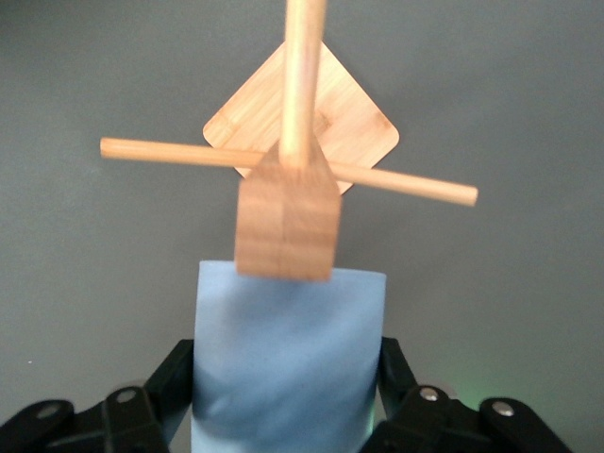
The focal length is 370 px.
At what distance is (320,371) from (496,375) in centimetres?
50.9

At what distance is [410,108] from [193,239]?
0.30 metres

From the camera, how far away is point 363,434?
0.402ft

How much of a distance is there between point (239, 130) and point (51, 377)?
43.9 cm

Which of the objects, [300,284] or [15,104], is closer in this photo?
[300,284]

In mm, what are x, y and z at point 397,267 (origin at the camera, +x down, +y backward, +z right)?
(50, -464, 118)

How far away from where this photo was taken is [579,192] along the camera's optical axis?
438 millimetres

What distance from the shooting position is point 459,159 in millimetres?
425

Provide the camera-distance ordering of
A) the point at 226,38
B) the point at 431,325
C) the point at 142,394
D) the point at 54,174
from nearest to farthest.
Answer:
1. the point at 142,394
2. the point at 226,38
3. the point at 54,174
4. the point at 431,325

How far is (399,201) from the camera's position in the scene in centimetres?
43.9

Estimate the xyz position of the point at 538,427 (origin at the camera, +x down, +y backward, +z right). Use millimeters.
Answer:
(51, -92, 60)

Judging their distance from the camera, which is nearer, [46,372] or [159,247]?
[159,247]

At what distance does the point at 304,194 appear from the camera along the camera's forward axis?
0.09 metres

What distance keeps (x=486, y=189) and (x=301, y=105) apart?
39.9 centimetres

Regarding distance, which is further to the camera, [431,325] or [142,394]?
[431,325]

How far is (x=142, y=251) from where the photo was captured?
17.87 inches

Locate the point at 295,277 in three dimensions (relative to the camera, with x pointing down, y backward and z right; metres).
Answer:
(0.013, -0.094, -0.002)

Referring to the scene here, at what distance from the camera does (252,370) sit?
4.42 inches

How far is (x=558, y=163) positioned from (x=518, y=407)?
1.401ft

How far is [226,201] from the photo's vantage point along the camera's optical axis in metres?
0.44

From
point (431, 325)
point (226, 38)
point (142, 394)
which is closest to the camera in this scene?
point (142, 394)

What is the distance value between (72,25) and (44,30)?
0.098 feet

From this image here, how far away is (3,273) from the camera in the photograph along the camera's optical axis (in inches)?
18.14
